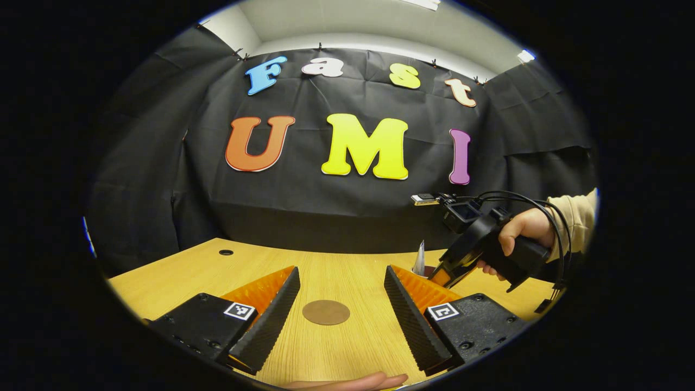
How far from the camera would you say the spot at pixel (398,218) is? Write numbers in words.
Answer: Six hundred fifty-five millimetres
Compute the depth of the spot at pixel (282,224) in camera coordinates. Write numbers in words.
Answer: Five hundred ninety-nine millimetres
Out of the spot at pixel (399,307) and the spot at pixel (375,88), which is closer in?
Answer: The spot at pixel (399,307)
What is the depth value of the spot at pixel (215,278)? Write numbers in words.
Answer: Two hundred eighty-eight millimetres
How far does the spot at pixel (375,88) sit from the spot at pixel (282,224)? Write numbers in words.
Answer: Eight hundred five millimetres
